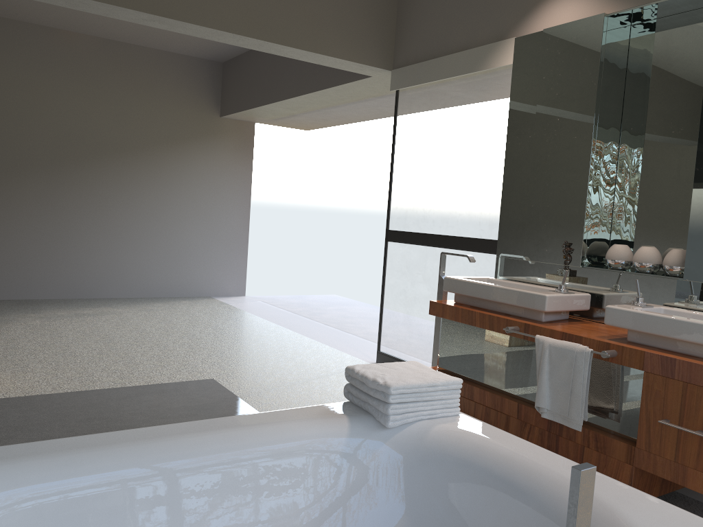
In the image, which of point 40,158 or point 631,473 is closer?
point 631,473

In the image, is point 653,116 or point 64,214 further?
point 64,214

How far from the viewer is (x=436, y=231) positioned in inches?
274

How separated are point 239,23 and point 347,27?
2.80ft

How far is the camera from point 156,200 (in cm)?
744

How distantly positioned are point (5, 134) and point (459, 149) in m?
4.89

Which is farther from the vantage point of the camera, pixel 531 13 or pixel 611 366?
pixel 531 13

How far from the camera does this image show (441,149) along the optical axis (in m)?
6.93

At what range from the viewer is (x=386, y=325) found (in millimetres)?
11387

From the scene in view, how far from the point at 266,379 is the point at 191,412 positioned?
0.85 meters

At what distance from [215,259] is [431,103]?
504 centimetres

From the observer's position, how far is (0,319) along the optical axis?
5609 mm

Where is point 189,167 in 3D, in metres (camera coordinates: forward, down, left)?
(7.62, -1.13, 2.03)

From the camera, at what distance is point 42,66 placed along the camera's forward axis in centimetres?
664

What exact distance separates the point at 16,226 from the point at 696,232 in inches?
256

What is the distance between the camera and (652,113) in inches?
125

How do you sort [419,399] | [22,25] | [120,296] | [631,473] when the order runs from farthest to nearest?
[120,296] → [22,25] → [631,473] → [419,399]

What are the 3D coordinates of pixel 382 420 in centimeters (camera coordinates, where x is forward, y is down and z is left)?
(199, 53, -10)

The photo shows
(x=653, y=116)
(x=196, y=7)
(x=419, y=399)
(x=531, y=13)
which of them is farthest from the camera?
(x=196, y=7)

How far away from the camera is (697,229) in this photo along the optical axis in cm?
274

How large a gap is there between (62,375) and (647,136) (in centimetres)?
381

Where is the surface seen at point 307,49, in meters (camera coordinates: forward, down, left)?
(4.32, -1.47, 0.31)

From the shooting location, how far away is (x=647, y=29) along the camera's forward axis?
3.21 m
